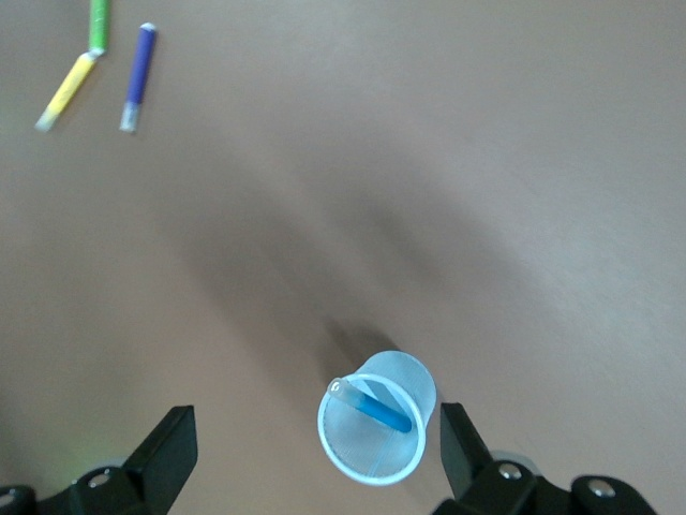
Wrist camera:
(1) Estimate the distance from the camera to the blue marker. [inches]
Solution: ~14.0 inches
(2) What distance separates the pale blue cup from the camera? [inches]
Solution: ~15.6 inches
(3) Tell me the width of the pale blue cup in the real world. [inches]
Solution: ~3.5 inches
